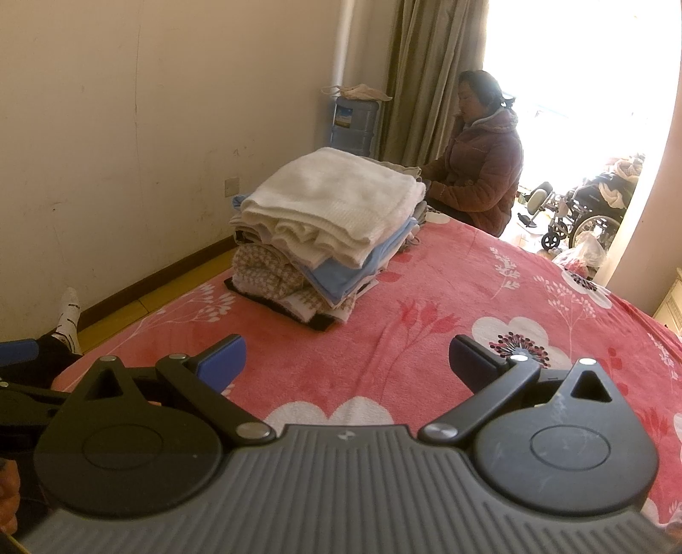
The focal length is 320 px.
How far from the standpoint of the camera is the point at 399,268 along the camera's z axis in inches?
30.25

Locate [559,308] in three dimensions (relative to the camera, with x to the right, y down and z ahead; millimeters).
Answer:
(532, 41, 678)

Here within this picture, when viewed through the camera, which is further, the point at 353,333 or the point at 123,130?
the point at 123,130

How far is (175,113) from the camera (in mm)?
1130

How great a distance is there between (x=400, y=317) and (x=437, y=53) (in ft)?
8.465

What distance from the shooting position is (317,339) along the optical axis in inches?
21.97

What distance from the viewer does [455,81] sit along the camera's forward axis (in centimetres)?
204.8

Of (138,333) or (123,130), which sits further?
(123,130)

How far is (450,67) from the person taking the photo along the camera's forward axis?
2.023 m

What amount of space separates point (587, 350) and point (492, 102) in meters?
1.312

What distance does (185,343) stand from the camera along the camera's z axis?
0.524m

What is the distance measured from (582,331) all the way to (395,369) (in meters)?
0.493

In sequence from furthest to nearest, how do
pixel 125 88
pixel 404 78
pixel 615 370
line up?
pixel 404 78 → pixel 125 88 → pixel 615 370

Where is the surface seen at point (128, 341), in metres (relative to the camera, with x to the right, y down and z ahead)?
(-0.435, 0.096, 0.507)

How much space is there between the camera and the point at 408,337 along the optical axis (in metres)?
0.574

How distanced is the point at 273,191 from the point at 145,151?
94.9 cm

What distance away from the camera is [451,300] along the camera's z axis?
0.675m

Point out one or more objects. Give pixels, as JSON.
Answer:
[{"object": "brown jacket", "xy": [482, 171]}]
